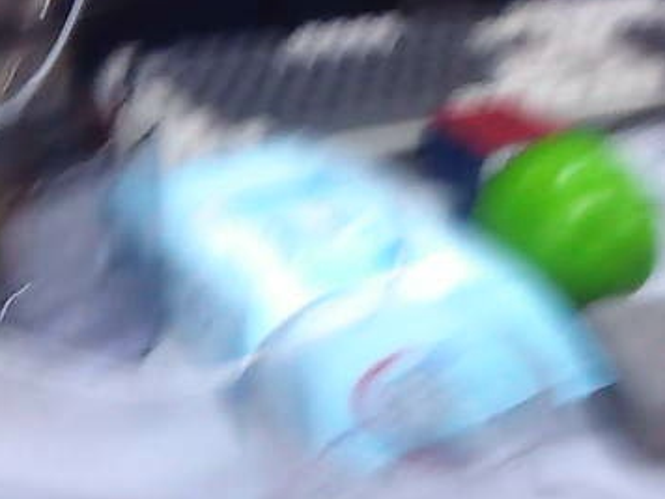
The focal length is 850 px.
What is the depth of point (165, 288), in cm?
36.8
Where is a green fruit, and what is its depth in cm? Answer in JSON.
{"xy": [565, 204], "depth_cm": 34.7}
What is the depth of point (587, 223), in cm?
34.3
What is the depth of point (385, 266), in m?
0.35
